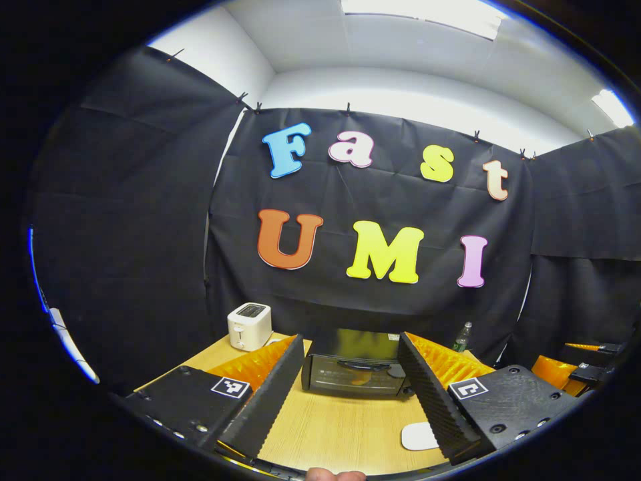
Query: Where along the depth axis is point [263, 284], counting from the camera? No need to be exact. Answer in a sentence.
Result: The photo places point [263, 284] at a depth of 940 mm.
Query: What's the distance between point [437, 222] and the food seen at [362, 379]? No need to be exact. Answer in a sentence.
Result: Measured in 3D, the distance from point [437, 222] to the food seen at [362, 379] is 813 mm.
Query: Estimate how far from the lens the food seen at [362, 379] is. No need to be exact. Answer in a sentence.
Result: From the viewpoint of this photo, the food seen at [362, 379] is 423 mm away.
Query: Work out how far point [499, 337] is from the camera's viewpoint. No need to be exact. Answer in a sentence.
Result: In camera coordinates, point [499, 337] has a depth of 692 mm.
